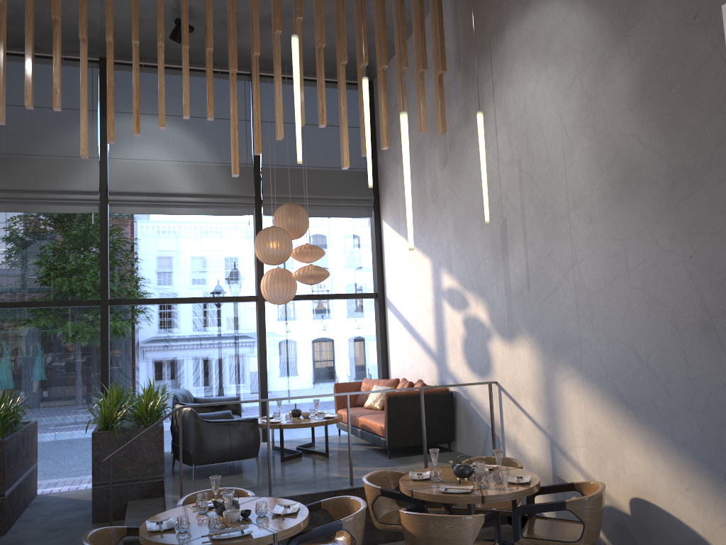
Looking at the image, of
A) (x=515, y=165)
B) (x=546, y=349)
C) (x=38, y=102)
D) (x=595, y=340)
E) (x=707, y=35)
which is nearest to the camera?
(x=707, y=35)

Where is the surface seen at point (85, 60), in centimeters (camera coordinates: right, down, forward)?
(-260, -198, 588)

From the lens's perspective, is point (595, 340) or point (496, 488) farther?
point (595, 340)

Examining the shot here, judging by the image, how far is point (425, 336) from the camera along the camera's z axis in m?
8.13

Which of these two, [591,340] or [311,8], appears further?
[311,8]

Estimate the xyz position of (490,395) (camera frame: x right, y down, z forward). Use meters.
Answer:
(1.30, 1.25, 6.41)

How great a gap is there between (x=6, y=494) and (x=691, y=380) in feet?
20.3

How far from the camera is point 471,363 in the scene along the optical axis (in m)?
6.95

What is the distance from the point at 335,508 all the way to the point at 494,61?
454 centimetres

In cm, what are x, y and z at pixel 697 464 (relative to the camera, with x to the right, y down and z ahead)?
(217, 124, 407)

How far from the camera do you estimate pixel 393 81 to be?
9.08 m

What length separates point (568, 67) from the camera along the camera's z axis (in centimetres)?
528

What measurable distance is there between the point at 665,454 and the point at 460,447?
3144 mm

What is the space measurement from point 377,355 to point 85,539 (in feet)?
19.8

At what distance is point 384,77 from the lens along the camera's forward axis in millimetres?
6851

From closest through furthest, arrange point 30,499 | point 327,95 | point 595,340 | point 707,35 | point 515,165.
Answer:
point 707,35 < point 595,340 < point 515,165 < point 30,499 < point 327,95

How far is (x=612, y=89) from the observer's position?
478 cm

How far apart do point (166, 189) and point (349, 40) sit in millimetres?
3218

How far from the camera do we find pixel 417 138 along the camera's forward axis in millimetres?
8260

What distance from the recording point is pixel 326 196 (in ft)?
30.7

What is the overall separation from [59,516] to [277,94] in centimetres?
500

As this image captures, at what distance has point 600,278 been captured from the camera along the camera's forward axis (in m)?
4.94

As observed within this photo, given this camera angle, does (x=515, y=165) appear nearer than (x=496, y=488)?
No
